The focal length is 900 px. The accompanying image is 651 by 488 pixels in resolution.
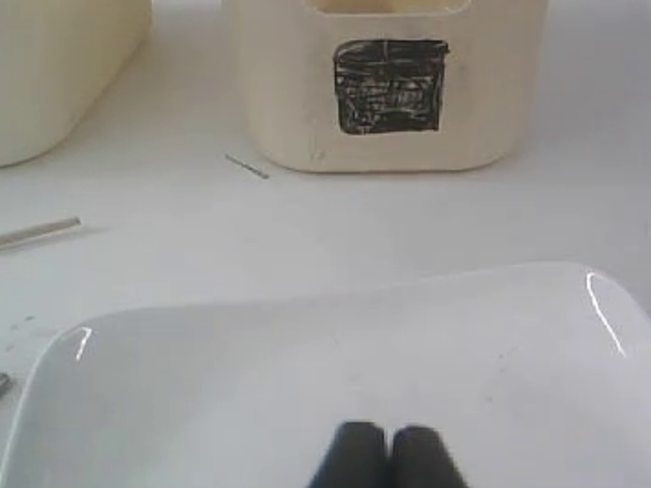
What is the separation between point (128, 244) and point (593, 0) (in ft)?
1.365

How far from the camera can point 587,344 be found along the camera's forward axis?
37.0 centimetres

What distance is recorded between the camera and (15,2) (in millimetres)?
467

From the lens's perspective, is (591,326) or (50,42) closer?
(591,326)

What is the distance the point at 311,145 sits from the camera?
48.0 centimetres

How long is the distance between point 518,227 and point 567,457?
15.1 cm

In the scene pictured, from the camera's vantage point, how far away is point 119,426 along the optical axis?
34.9 centimetres

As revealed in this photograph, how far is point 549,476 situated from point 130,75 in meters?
0.403

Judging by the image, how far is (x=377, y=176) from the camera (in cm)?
49.4

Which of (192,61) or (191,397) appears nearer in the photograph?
(191,397)

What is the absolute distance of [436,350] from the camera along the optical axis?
374 mm

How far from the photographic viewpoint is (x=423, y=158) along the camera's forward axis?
0.484 metres

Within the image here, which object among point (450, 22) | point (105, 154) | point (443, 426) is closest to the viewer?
point (443, 426)

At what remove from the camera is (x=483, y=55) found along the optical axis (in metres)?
0.437

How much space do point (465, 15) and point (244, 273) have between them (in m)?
0.160

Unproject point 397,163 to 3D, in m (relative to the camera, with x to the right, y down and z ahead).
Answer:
(0.039, -0.044, 0.486)

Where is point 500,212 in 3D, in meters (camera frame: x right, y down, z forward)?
(0.090, -0.016, 0.460)

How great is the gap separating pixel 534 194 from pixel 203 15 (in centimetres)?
32.4

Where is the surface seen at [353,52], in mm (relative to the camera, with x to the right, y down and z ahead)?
(14, -93, 436)

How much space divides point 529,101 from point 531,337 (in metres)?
0.157

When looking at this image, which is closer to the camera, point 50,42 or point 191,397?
point 191,397

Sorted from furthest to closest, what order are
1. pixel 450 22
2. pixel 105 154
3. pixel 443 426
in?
pixel 105 154 > pixel 450 22 > pixel 443 426

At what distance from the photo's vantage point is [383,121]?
0.466 m
